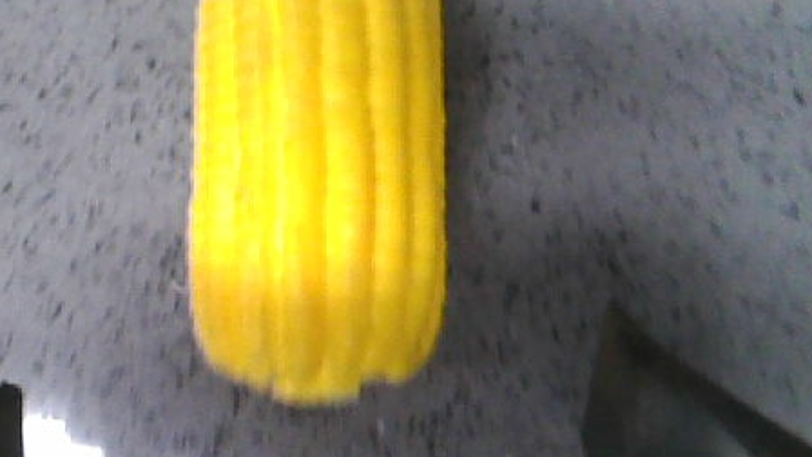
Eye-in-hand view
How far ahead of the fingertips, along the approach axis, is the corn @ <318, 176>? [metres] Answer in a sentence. The forward offset of the corn @ <318, 176> from the gripper's fingertips along the gripper's axis is 0.051 metres.
